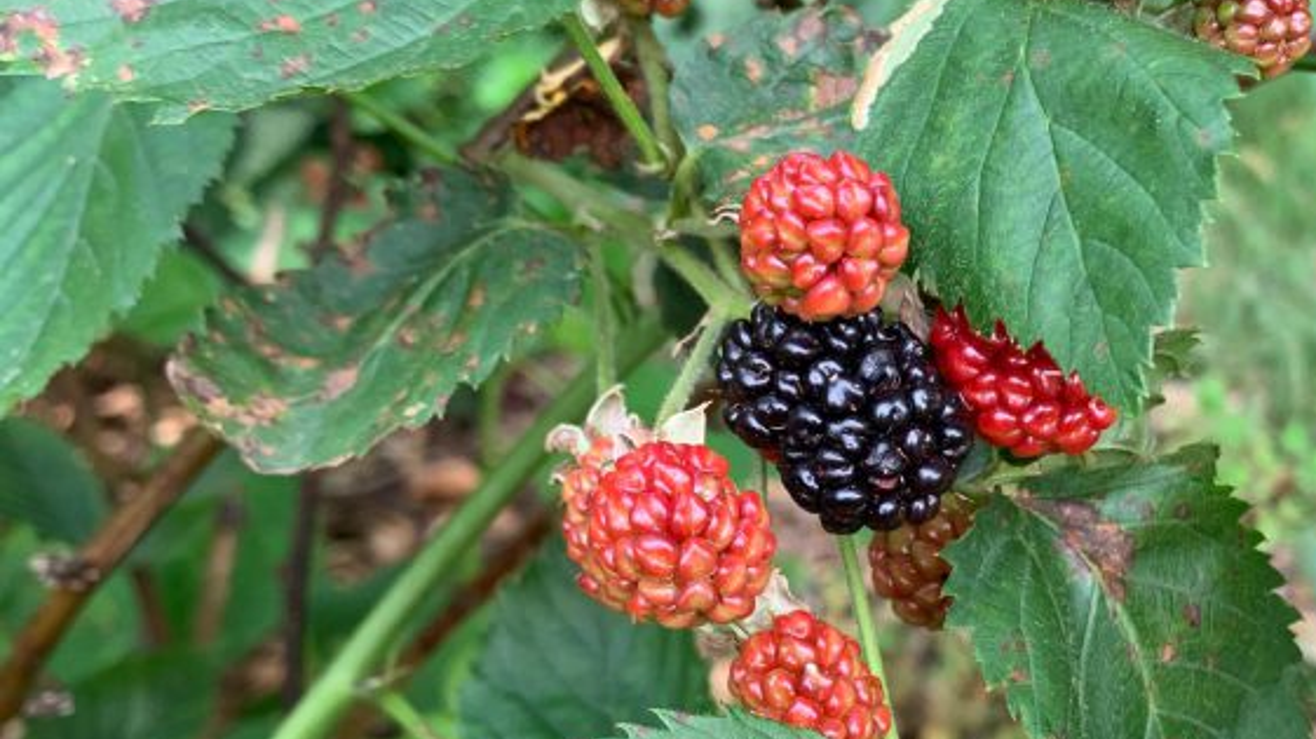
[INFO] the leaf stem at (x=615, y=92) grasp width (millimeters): 2
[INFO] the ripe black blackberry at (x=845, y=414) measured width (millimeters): 16
